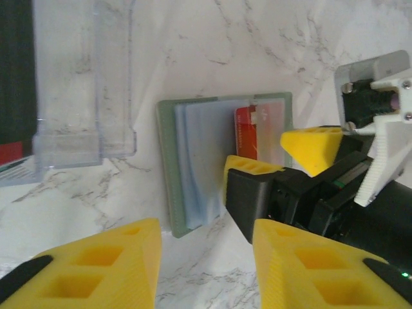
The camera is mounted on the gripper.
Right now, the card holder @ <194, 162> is eleven centimetres from the gripper tips.
